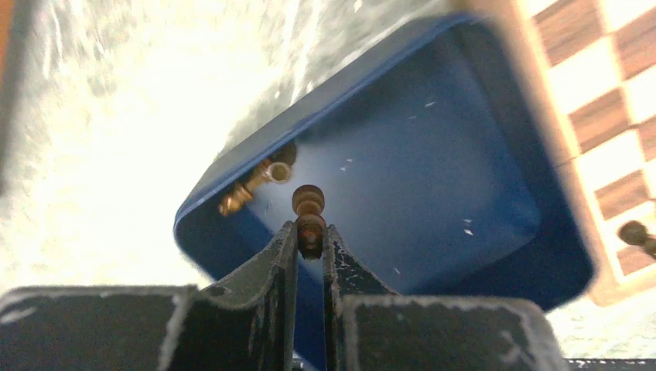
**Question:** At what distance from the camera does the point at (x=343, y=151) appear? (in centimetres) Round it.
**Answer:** 22 cm

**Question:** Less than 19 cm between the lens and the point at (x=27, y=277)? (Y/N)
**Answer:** N

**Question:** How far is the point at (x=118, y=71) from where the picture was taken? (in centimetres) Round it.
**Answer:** 19 cm

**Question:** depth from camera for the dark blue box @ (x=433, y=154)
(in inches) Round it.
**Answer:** 9 in

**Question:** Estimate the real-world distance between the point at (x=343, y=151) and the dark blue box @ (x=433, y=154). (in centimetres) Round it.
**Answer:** 6 cm

